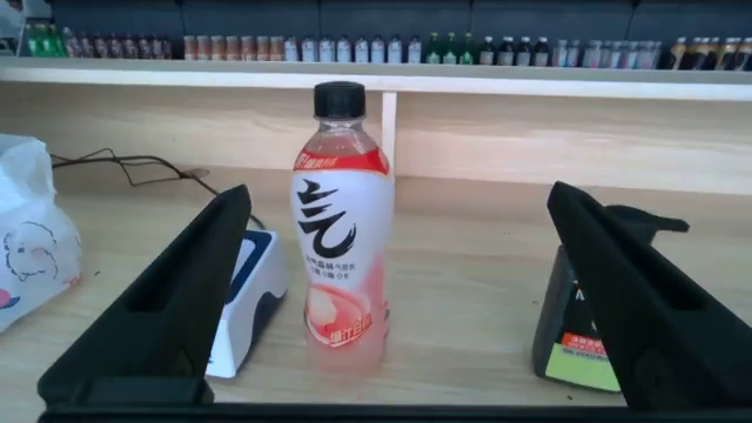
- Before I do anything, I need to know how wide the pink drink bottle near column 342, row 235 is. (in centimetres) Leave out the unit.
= 6.0
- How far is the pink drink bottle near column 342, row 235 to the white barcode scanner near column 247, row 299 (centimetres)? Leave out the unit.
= 11.6
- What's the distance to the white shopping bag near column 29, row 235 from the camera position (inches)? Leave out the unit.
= 14.1
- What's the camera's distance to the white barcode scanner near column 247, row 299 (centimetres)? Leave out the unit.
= 29.6
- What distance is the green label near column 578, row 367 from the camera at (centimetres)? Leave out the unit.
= 27.3
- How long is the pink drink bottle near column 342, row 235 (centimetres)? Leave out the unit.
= 18.4
